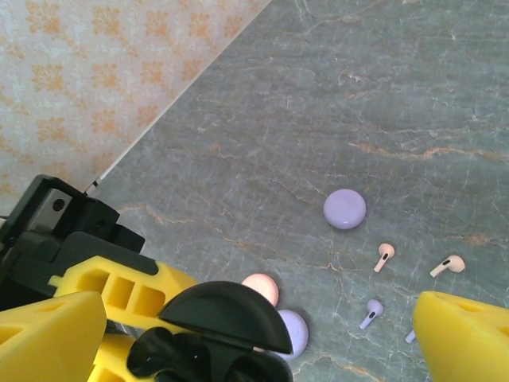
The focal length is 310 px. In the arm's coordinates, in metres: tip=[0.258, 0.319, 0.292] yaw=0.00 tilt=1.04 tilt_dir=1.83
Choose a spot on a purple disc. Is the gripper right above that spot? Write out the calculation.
Purple disc: pixel (345, 204)
Spot straight below the gripper: (265, 308)
Offset right in the image ≈ 0.003 m
Offset up in the image ≈ 0.151 m
Image right, in the arm's axes = (cos(yaw), sin(yaw)) = (cos(0.00), sin(0.00)) = (1.000, 0.000)
Image up, in the arm's axes = (-sin(yaw), cos(yaw)) = (0.000, 1.000)
Move = offset right × image right + offset up × image up = 0.003 × (1.000, 0.000) + 0.151 × (0.000, 1.000) = (0.003, 0.151) m
Goal = tip + move = (0.258, 0.319) + (0.003, 0.151) = (0.261, 0.470) m
Length of the move = √(0.003² + 0.151²) = 0.151 m
Lined up (within 0.02 m)? 0.151 ≥ 0.02, so no
